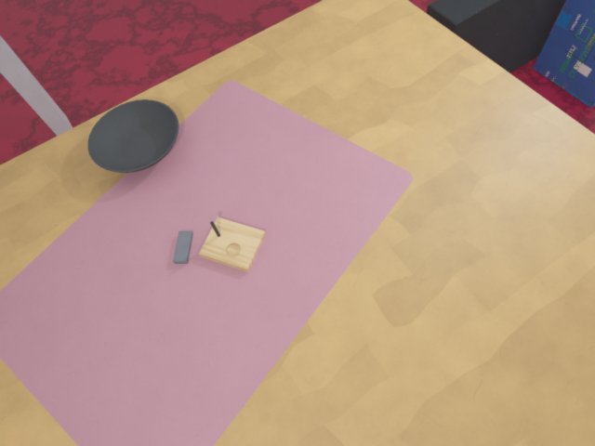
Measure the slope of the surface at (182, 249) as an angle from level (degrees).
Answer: 1
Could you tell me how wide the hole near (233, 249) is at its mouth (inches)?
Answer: 0.9
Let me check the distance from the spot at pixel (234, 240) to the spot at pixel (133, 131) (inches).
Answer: 12.5
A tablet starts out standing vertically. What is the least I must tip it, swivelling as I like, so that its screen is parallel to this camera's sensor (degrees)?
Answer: 61
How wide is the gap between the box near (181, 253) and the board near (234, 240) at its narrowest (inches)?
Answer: 0.7
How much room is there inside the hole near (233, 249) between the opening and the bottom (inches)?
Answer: 0.2
